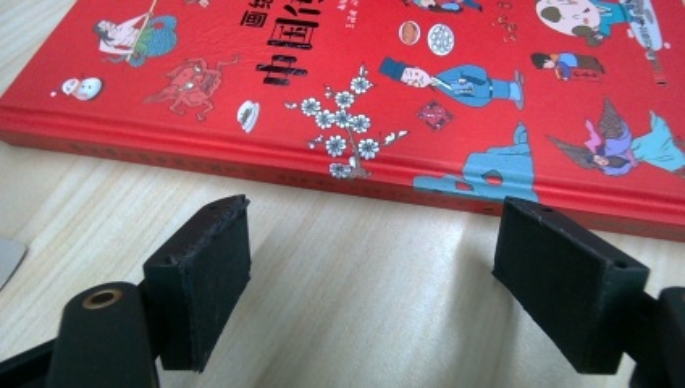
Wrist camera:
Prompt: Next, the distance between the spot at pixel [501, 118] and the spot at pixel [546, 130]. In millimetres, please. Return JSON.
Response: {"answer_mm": 14}

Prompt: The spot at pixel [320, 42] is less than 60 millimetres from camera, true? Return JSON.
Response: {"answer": false}

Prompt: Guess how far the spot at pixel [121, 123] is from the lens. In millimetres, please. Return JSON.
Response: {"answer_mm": 115}

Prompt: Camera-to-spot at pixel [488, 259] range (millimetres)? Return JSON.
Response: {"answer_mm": 105}

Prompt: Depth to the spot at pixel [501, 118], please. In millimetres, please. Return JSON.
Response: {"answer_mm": 114}

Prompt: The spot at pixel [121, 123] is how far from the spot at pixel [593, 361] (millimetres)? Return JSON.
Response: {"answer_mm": 140}

